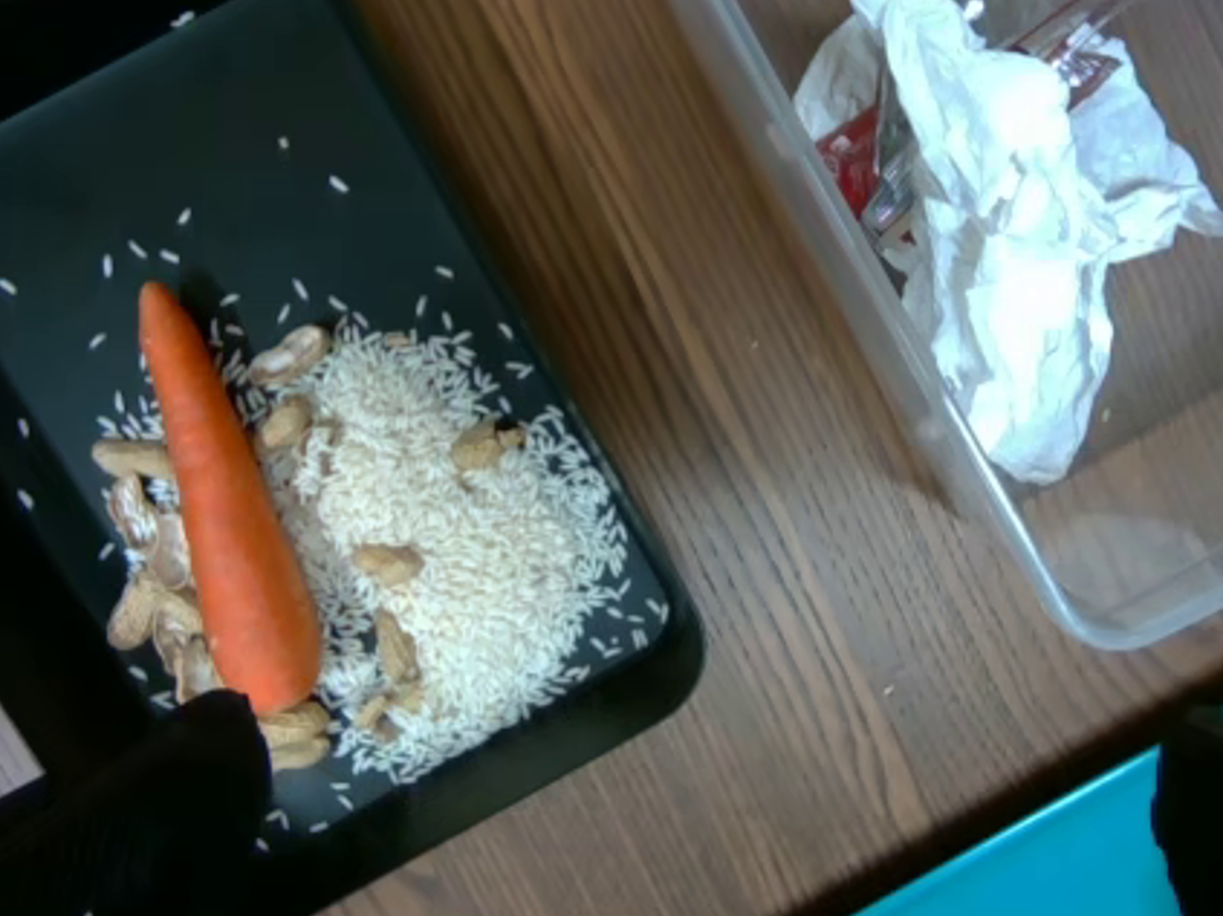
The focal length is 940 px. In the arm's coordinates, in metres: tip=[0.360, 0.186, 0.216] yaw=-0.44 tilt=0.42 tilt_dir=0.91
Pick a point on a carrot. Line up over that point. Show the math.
Carrot: pixel (244, 567)
Going straight down, the gripper lands at: (648, 484)
Error right in the image ≈ -0.122 m
Error up in the image ≈ -0.022 m
Image right, in the arm's axes = (cos(yaw), sin(yaw)) = (cos(-0.44), sin(-0.44)) = (0.905, -0.426)
Image up, in the arm's axes = (-sin(yaw), cos(yaw)) = (0.426, 0.905)
Move = error right * image right + error up * image up = -0.122 * (0.905, -0.426) + (-0.022) * (0.426, 0.905) = (-0.120, 0.032) m
Goal = tip + move = (0.360, 0.186) + (-0.120, 0.032) = (0.240, 0.218) m
Distance to move = sqrt((-0.120)^2 + 0.032^2) = 0.124 m
Already lined up (within 0.02 m)? 0.124 >= 0.02, so no
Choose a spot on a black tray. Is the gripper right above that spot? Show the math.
Black tray: pixel (27, 140)
Going straight down, the gripper lands at: (648, 484)
Error right in the image ≈ -0.195 m
Error up in the image ≈ 0.108 m
Image right, in the arm's axes = (cos(yaw), sin(yaw)) = (cos(-0.44), sin(-0.44)) = (0.905, -0.426)
Image up, in the arm's axes = (-sin(yaw), cos(yaw)) = (0.426, 0.905)
Move = error right * image right + error up * image up = -0.195 * (0.905, -0.426) + 0.108 * (0.426, 0.905) = (-0.130, 0.181) m
Goal = tip + move = (0.360, 0.186) + (-0.130, 0.181) = (0.230, 0.367) m
Distance to move = sqrt((-0.130)^2 + 0.181^2) = 0.223 m
Lined up (within 0.02 m)? 0.223 >= 0.02, so no
